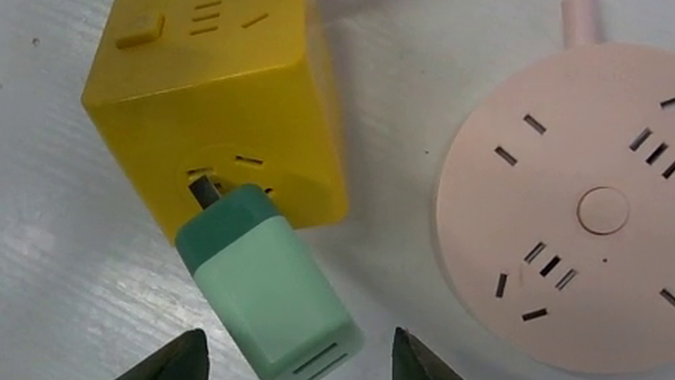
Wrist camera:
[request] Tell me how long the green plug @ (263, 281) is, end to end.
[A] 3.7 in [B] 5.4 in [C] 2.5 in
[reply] [C]
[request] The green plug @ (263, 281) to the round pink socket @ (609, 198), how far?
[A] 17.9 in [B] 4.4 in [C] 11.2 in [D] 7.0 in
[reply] [B]
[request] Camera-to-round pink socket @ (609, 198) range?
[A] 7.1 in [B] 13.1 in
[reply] [A]
